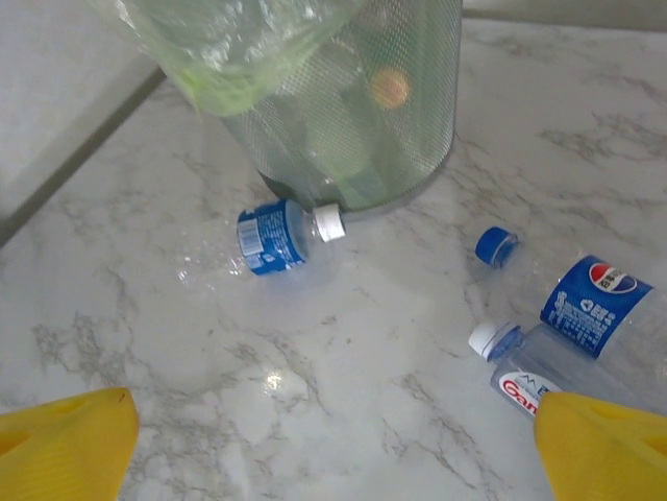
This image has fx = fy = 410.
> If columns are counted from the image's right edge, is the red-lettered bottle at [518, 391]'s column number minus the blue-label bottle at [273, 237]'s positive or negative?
Negative.
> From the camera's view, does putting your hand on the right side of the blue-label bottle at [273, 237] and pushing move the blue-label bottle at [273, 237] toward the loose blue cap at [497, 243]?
No.
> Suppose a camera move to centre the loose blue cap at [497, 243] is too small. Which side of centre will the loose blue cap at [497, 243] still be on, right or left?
Right.
